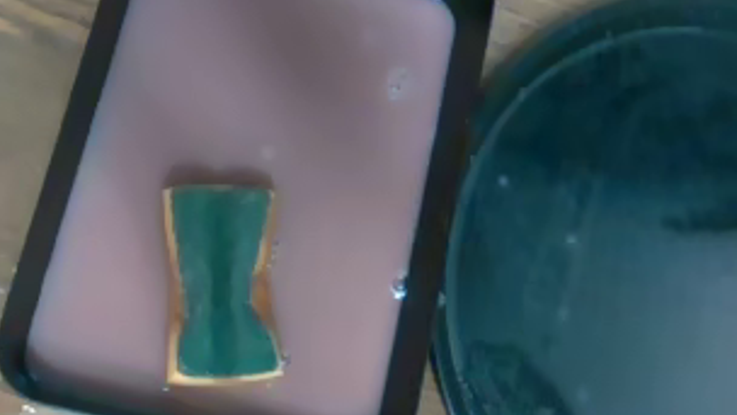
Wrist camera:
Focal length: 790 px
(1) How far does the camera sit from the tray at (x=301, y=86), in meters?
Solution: 0.416
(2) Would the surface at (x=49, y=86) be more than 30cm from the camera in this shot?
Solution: Yes
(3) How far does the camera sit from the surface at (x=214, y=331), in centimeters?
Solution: 34.5
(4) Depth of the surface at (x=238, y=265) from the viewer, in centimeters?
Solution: 35.5
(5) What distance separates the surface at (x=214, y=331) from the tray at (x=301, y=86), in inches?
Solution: 5.6
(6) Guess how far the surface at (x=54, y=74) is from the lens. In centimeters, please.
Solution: 38.6
